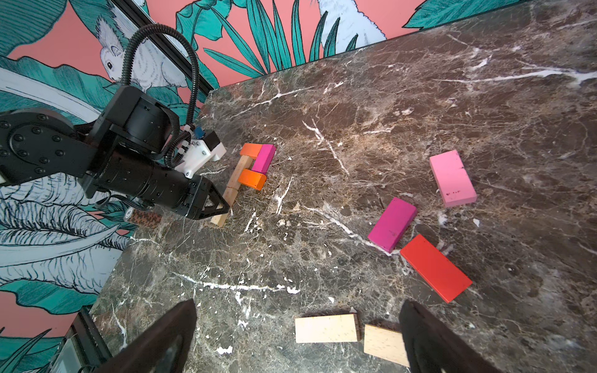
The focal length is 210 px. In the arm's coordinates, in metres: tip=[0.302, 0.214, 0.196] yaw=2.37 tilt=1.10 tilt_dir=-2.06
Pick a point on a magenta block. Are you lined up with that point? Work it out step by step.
Magenta block: at (268, 149)
Spot straight below the gripper: (374, 325)
Error right in the image ≈ -0.152 m
Error up in the image ≈ 0.289 m
Image right, in the arm's axes = (cos(yaw), sin(yaw)) = (cos(2.37), sin(2.37)) = (-0.717, 0.697)
Image up, in the arm's axes = (-sin(yaw), cos(yaw)) = (-0.697, -0.717)
Move = error right * image right + error up * image up = -0.152 * (-0.717, 0.697) + 0.289 * (-0.697, -0.717) = (-0.092, -0.313) m
Target = tip + move = (0.302, 0.214) + (-0.092, -0.313) = (0.210, -0.099) m
Length of the move = sqrt((-0.092)^2 + (-0.313)^2) = 0.326 m
Lined up (within 0.02 m)? 0.326 >= 0.02, so no
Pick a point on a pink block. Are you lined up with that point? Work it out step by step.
Pink block: at (395, 220)
Spot straight below the gripper: (374, 325)
Error right in the image ≈ 0.044 m
Error up in the image ≈ 0.101 m
Image right, in the arm's axes = (cos(yaw), sin(yaw)) = (cos(2.37), sin(2.37)) = (-0.717, 0.697)
Image up, in the arm's axes = (-sin(yaw), cos(yaw)) = (-0.697, -0.717)
Move = error right * image right + error up * image up = 0.044 * (-0.717, 0.697) + 0.101 * (-0.697, -0.717) = (-0.102, -0.042) m
Target = tip + move = (0.302, 0.214) + (-0.102, -0.042) = (0.200, 0.172) m
Length of the move = sqrt((-0.102)^2 + (-0.042)^2) = 0.110 m
Lined up (within 0.02 m)? 0.110 >= 0.02, so no
